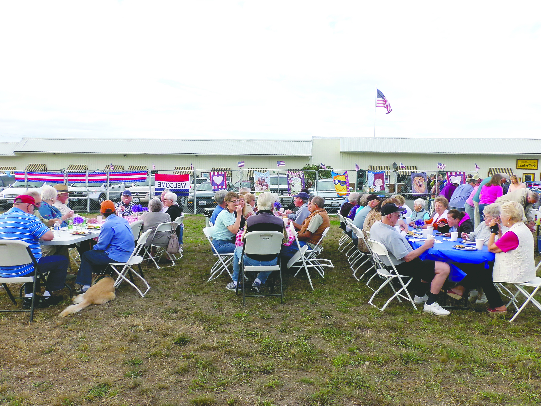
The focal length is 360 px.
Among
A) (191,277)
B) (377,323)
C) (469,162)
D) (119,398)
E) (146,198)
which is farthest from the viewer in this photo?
(469,162)

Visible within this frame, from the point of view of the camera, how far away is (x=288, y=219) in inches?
281

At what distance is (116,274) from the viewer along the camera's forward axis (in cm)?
605

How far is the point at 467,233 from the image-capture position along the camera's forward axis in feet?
18.5

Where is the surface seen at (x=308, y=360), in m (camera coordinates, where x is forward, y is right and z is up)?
(3.36, 0.35, -1.46)

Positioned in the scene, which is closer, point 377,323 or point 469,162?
point 377,323

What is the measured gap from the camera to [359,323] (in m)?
4.16

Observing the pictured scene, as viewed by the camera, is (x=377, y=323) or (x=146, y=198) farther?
(x=146, y=198)

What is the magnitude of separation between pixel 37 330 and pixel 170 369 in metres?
1.82

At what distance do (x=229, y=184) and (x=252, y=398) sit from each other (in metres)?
13.4

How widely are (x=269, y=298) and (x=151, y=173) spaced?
81.4 ft

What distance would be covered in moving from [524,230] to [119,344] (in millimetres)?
4543

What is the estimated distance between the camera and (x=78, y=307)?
14.5ft

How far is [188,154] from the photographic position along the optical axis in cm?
3092

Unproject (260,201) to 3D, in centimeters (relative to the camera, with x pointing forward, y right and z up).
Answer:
(500, -14, 1)

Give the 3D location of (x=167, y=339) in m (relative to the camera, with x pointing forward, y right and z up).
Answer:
(3.74, -1.06, -1.41)

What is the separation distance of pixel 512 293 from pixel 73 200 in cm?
1556

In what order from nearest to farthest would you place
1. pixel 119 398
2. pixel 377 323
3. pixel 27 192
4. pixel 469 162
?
pixel 119 398 < pixel 377 323 < pixel 27 192 < pixel 469 162

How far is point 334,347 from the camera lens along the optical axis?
11.8 ft

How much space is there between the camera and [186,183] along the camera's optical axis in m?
14.2

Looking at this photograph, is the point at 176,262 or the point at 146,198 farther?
the point at 146,198

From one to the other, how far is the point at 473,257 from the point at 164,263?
5175 mm

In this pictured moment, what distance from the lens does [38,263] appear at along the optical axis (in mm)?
4523
